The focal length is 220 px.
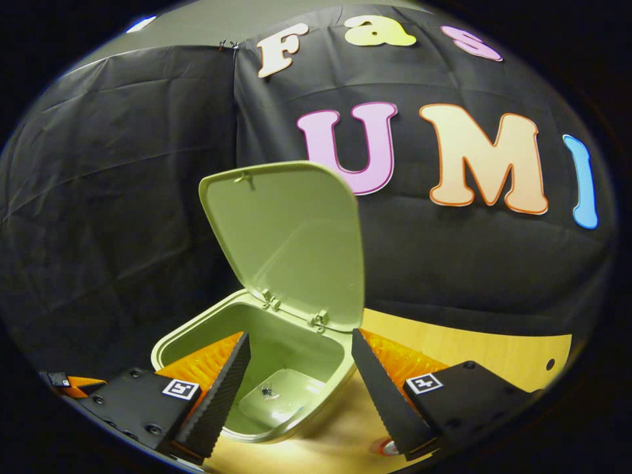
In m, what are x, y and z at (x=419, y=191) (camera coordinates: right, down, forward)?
(0.284, -0.146, 0.540)

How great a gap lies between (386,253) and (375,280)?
0.399 feet

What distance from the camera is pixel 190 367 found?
7.9cm

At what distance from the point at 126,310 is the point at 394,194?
112.6 cm

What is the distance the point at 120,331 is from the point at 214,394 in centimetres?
97.4

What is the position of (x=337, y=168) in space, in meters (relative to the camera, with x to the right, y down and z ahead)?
(0.070, -0.241, 0.644)

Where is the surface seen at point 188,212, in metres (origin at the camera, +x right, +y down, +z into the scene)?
(-0.515, -0.125, 0.775)

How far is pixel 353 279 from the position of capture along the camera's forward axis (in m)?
0.173

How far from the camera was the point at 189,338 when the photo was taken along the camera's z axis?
7.97 inches

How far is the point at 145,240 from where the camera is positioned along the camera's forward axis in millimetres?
694

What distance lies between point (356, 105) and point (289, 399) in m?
0.858

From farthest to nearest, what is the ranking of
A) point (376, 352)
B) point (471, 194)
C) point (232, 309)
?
point (471, 194) > point (232, 309) > point (376, 352)

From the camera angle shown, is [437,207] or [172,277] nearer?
[437,207]

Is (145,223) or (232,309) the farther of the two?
(145,223)

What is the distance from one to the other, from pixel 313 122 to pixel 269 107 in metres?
0.206

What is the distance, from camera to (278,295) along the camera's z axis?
25.6 centimetres

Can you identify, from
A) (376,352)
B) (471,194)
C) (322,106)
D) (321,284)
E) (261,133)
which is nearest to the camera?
(376,352)

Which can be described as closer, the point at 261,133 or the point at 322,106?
the point at 322,106

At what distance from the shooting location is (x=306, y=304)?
233 millimetres

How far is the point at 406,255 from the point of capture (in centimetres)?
61.7

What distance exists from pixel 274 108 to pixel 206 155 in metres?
0.359

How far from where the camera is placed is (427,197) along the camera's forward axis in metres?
0.531

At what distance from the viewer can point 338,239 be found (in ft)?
0.534
